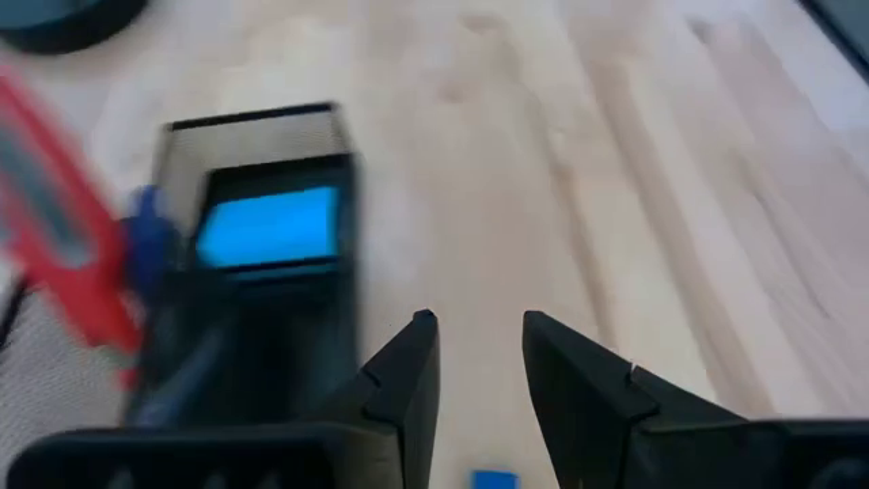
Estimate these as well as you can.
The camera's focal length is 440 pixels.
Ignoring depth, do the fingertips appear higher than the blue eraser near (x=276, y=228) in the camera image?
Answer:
No.
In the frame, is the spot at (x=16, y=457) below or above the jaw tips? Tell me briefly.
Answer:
In the frame, the spot at (x=16, y=457) is below the jaw tips.
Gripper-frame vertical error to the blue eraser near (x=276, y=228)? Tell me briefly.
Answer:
Shift 2.7 cm down.
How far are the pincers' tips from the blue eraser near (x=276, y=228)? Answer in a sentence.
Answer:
The distance from the fingertips to the blue eraser near (x=276, y=228) is 20.2 cm.
